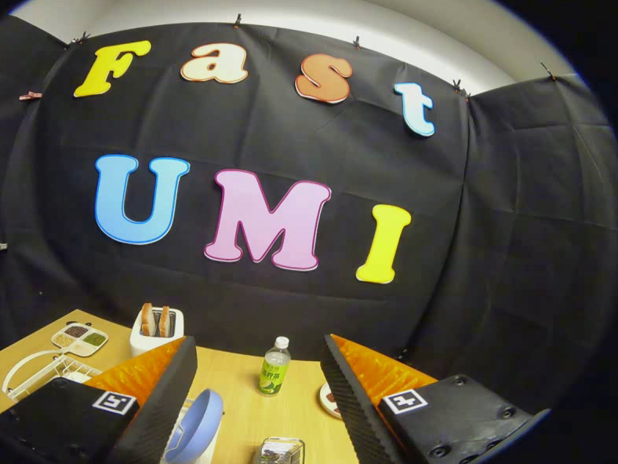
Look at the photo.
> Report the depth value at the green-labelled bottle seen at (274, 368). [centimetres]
47.2 centimetres
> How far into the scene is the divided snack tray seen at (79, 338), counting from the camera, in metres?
0.417 metres
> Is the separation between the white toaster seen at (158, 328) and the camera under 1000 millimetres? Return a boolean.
True
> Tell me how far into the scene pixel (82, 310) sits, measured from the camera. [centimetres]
57.7 centimetres
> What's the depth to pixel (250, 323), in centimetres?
73.5 centimetres
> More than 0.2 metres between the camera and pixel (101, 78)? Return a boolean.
True
